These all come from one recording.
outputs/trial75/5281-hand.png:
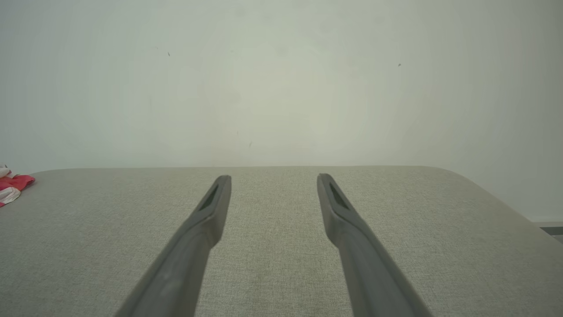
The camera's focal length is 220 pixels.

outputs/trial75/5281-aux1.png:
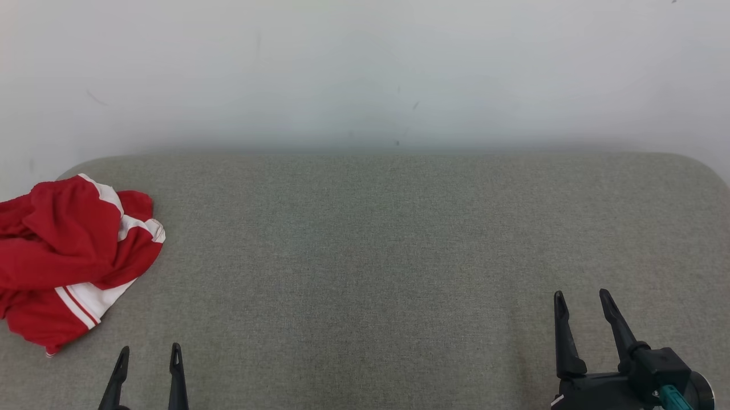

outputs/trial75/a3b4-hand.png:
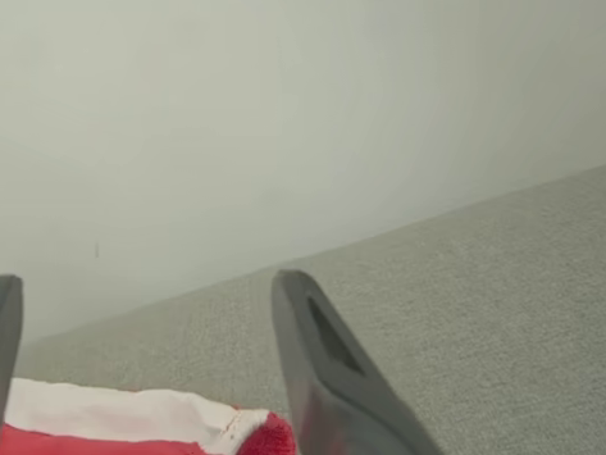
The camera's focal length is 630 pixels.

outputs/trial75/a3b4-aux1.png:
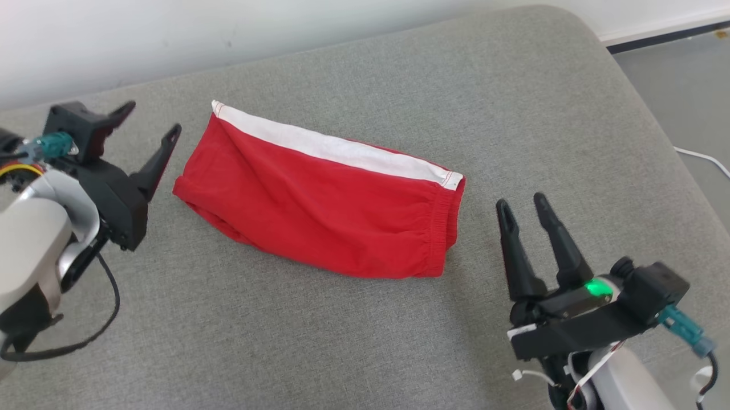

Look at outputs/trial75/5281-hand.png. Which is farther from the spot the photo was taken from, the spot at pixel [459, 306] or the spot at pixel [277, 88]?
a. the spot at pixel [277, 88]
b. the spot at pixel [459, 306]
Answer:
a.
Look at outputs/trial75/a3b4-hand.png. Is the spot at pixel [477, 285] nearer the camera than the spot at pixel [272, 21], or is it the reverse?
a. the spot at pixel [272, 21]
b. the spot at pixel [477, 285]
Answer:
b.
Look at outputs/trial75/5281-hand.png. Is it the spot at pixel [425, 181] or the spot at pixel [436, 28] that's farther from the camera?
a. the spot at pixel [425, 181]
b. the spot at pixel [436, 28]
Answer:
b.
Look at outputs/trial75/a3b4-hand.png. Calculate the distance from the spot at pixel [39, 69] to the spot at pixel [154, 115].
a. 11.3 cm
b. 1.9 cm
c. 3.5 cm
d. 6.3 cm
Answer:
a.
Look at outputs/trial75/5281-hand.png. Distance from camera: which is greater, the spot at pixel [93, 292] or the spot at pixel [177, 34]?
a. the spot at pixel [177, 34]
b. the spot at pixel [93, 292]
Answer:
a.
